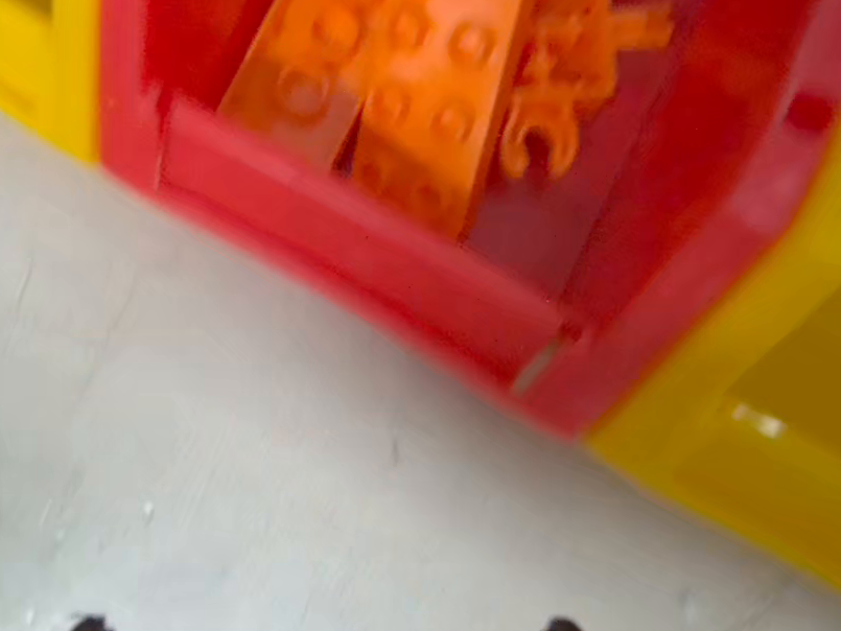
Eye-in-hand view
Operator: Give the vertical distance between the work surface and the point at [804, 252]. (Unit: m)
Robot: 0.078m
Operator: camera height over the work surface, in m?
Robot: 0.186m
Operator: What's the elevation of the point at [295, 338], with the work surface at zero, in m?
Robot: 0.000m
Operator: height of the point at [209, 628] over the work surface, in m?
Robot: 0.000m
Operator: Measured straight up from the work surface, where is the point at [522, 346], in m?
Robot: 0.040m
